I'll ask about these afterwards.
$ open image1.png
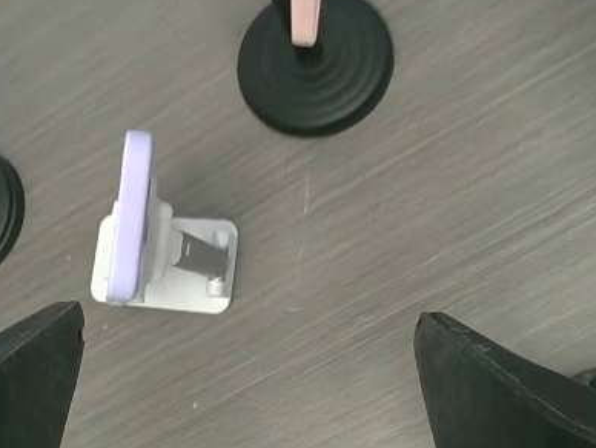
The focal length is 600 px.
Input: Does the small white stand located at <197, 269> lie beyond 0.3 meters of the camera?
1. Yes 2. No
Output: 1.
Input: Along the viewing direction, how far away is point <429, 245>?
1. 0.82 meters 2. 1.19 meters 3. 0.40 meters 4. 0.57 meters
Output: 3.
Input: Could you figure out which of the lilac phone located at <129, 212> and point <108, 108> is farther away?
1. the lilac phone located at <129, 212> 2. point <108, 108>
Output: 2.
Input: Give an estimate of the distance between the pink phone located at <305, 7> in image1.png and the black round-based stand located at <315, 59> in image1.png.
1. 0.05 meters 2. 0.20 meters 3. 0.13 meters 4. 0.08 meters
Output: 3.
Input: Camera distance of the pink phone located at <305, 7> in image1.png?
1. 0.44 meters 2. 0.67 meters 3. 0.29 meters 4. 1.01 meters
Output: 3.
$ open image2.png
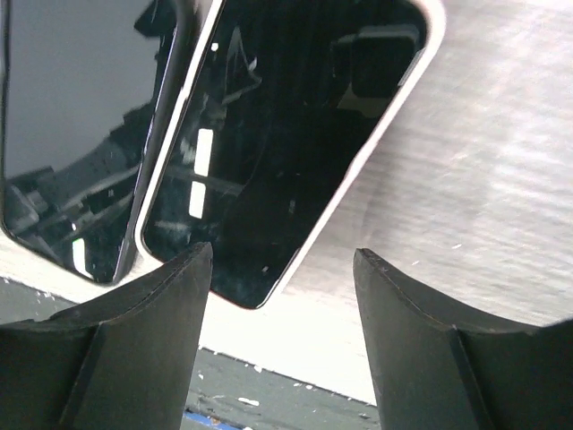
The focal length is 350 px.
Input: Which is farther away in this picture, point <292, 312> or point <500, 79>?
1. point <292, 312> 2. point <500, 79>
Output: 1.
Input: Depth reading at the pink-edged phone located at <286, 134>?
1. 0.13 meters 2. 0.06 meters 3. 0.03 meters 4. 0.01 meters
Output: 1.
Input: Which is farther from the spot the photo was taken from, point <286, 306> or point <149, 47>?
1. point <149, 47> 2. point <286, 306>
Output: 2.
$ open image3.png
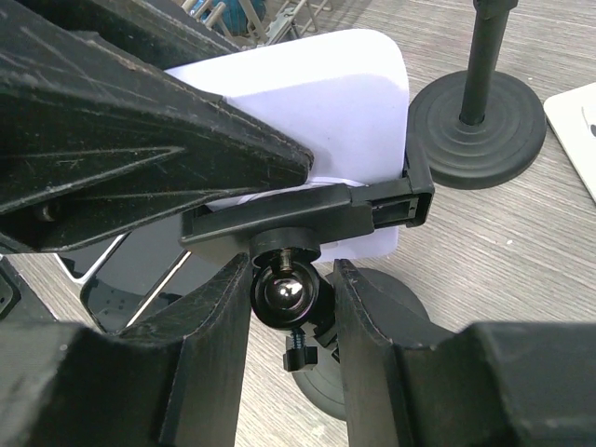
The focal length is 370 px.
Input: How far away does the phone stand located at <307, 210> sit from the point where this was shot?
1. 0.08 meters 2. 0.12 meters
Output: 2.
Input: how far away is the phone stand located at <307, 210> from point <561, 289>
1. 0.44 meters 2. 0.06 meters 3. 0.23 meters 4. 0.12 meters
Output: 3.
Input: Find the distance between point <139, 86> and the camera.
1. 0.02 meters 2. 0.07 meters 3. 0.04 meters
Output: 2.
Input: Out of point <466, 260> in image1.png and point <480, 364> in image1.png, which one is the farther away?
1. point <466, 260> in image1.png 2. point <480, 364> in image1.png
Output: 1.
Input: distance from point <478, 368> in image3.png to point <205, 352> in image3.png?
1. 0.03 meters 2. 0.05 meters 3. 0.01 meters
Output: 2.
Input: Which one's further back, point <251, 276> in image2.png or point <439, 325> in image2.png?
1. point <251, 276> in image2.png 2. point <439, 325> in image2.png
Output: 1.
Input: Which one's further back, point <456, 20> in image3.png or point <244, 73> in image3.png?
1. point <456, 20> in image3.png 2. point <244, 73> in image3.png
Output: 1.
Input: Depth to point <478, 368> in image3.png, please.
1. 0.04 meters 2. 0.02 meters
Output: 1.
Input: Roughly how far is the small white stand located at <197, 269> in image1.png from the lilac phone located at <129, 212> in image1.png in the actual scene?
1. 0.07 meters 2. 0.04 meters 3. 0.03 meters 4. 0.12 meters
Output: 4.
